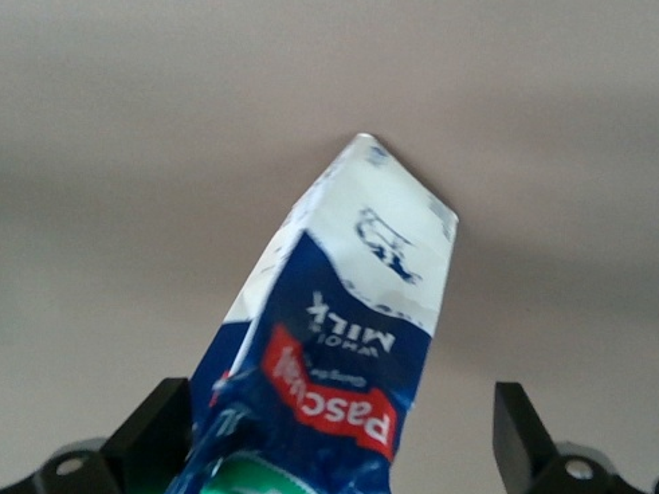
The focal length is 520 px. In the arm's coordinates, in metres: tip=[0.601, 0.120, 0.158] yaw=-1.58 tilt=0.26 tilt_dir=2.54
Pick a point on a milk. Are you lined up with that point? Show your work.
Milk: at (338, 338)
Spot straight below the gripper: (347, 395)
Error right in the image ≈ -0.002 m
Error up in the image ≈ 0.018 m
Image right, in the arm's axes = (cos(yaw), sin(yaw)) = (cos(-1.58), sin(-1.58)) = (-0.009, -1.000)
Image up, in the arm's axes = (-sin(yaw), cos(yaw)) = (1.000, -0.009)
Move = error right × image right + error up × image up = -0.002 × (-0.009, -1.000) + 0.018 × (1.000, -0.009) = (0.018, 0.002) m
Target = tip + move = (0.601, 0.120) + (0.018, 0.002) = (0.619, 0.122) m
Length of the move = √(0.018² + 0.002²) = 0.018 m
Lined up (within 0.02 m)? 0.018 < 0.02, so yes
